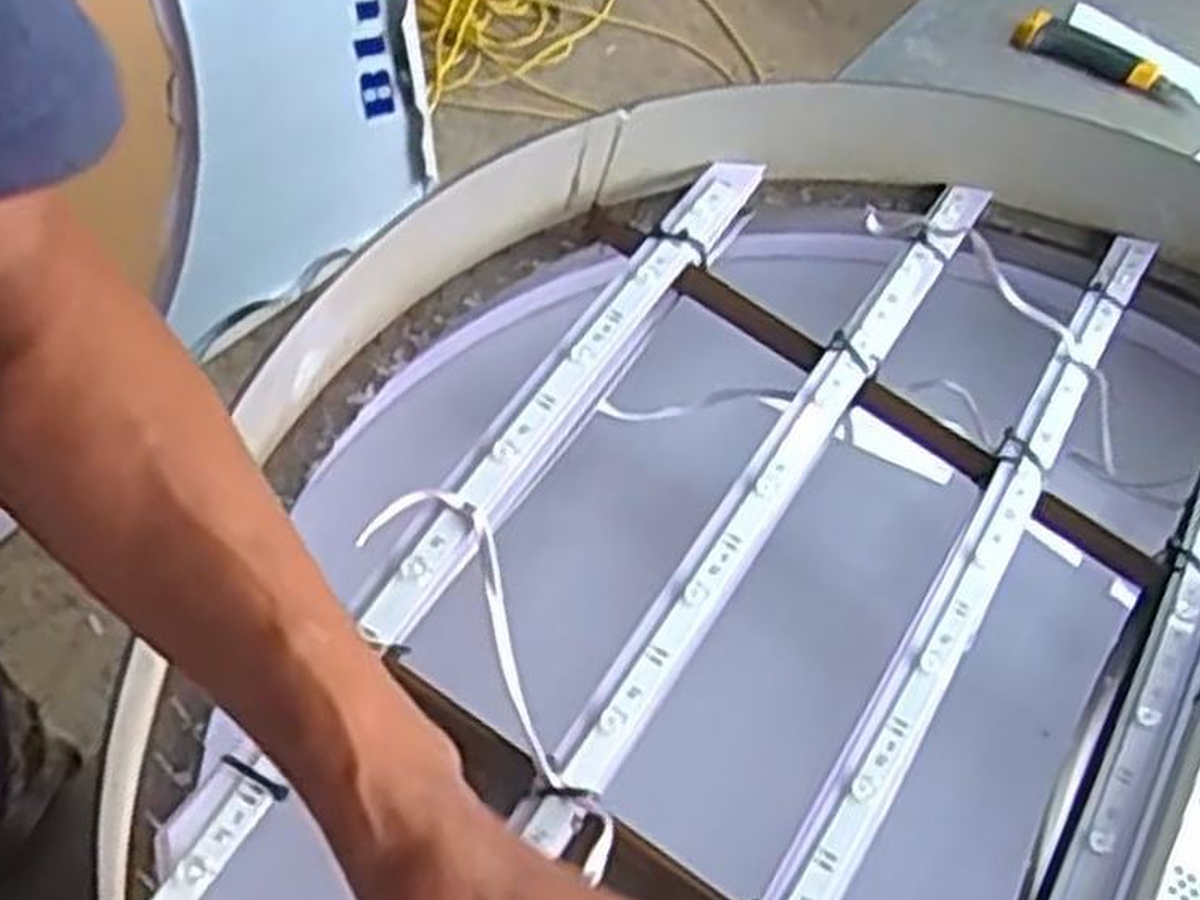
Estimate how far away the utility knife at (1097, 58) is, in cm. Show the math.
Edge pixels: (1012, 30), (1185, 95)
True size across the line of sight ≈ 16.4 cm
Size in the image = √((1185 - 1012)² + (95 - 30)²) = 185 px
Focal length ≈ 1290 px
Depth = focal length × true size / size in the image = 1290 × 16.4 / 185 = 114.4 cm
